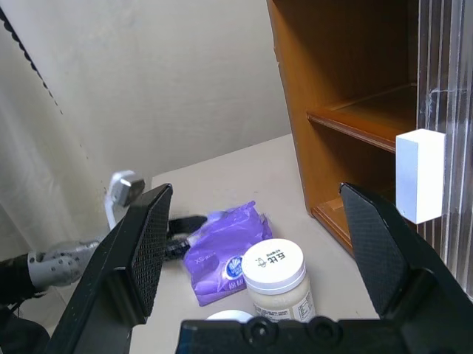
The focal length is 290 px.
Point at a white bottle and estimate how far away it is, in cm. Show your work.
Position in the image: (276, 278)
Opposite edges: (248, 289), (307, 276)
Span in pixels = sqrt((307 - 248)**2 + (289 - 276)**2) = 60 px
True span ~ 4.8 cm
Distance = focal length * true span / span in pixels = 290 * 4.8 / 60 = 23.2 cm
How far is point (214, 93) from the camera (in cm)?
82.0
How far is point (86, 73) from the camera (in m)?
0.763
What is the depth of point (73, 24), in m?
0.718
